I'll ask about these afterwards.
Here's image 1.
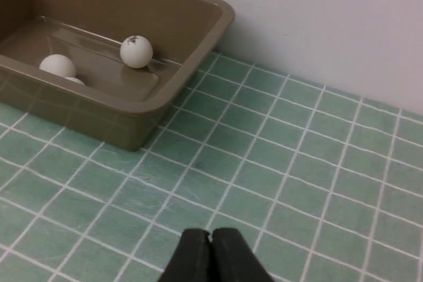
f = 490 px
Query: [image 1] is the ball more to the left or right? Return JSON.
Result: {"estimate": "left"}
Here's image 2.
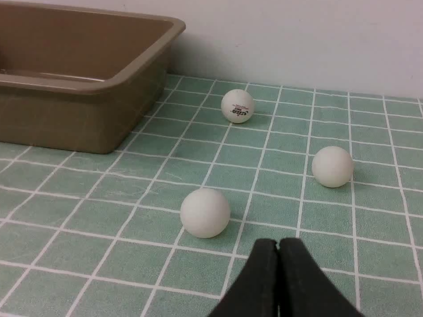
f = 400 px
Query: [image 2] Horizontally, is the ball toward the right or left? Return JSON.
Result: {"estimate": "right"}
